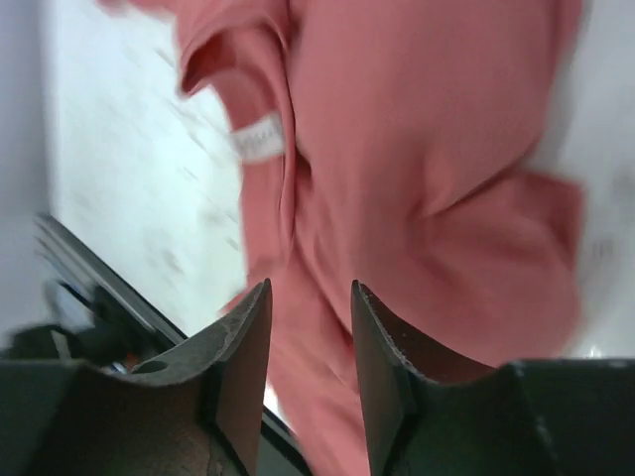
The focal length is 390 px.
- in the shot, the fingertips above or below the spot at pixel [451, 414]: above
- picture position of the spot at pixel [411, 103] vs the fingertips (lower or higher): higher
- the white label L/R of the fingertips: left
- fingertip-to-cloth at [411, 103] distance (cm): 12
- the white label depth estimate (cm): 28
